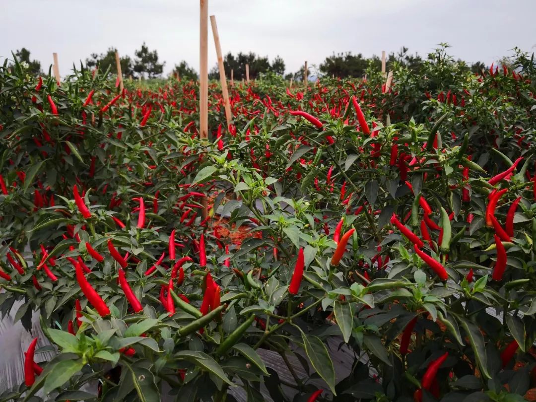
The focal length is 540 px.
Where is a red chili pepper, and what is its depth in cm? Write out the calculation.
Position in the image: (91, 293)
Edge pixels: (74, 267), (106, 315)
Apparent span = √((106 - 74)² + (315 - 267)²) = 58 px
Real span ≈ 7.2 cm
Depth = focal length × real span / apparent span = 540 × 7.2 / 58 = 67.0 cm
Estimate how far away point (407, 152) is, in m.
0.882
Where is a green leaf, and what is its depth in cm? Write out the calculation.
Position in the image: (320, 359)
Edge pixels: (302, 332), (336, 394)
Apparent span = √((336 - 302)² + (394 - 332)²) = 71 px
Real span ≈ 9.0 cm
Depth = focal length × real span / apparent span = 540 × 9.0 / 71 = 68.5 cm
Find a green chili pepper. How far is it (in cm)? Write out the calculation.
Position in the image: (200, 321)
Edge pixels: (178, 334), (227, 305)
Apparent span = √((227 - 178)² + (334 - 305)²) = 57 px
Real span ≈ 6.6 cm
Depth = focal length × real span / apparent span = 540 × 6.6 / 57 = 62.5 cm
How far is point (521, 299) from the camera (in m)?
0.731
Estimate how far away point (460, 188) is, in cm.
86.7
